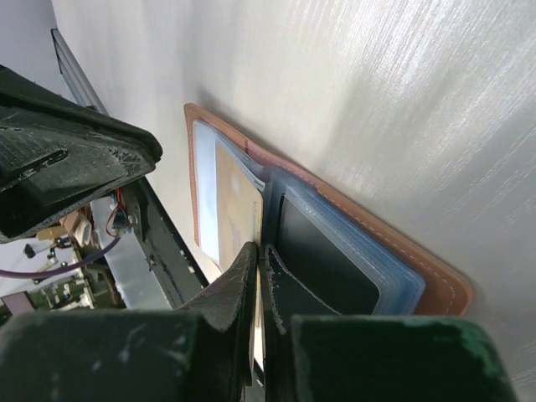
Query: Moving the gripper 40 mm ahead, are its fingertips left short of the tan card seen at <239, 197>?
Result: no
Query: In the photo, does the card holder seen at <447, 295> sit to the right or to the left of the fingertips?
Result: right
Query: In the photo, is the tan card seen at <239, 197> right or left of the card holder seen at <447, 295>?
Result: left
Query: Moving the card holder seen at <447, 295> so it sits at the tan card seen at <239, 197>: farther from the camera, or closer to the camera?
Result: farther
